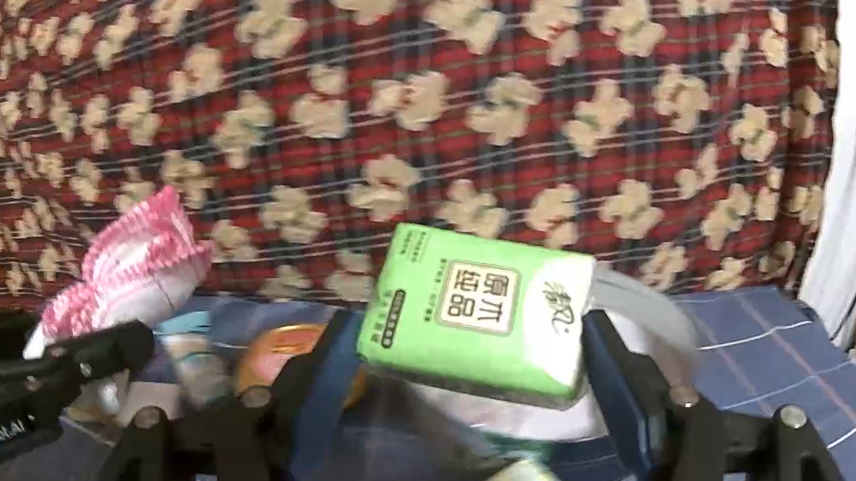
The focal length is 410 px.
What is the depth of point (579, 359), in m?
0.106
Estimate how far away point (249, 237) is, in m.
0.430
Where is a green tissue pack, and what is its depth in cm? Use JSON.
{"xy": [471, 315], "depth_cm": 11.3}
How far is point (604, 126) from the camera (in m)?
0.419
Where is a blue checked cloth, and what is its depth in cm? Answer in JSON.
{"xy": [768, 356], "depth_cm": 34.4}
